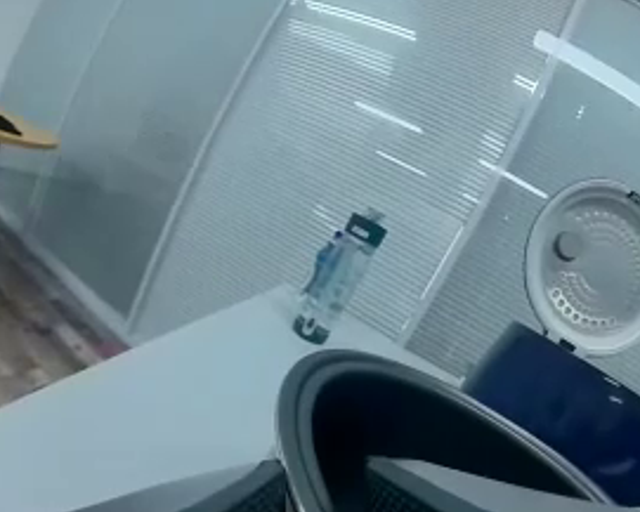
Tell me the distance from the viewpoint to the surface at (131, 64).
Answer:
166 cm.
Compared with the surface at (447, 55), is the surface at (20, 442) closer to the camera? (yes/no)
Answer:
Yes.
What's the z-distance of the surface at (34, 444) from the camera?
Answer:
Looks like 18 cm.
How distant is the surface at (1, 296) from the surface at (131, 64)?
Answer:
I'd say 131 cm.
Along the viewing direction, how far away is the surface at (220, 161)?
Answer:
It's 146 cm away.
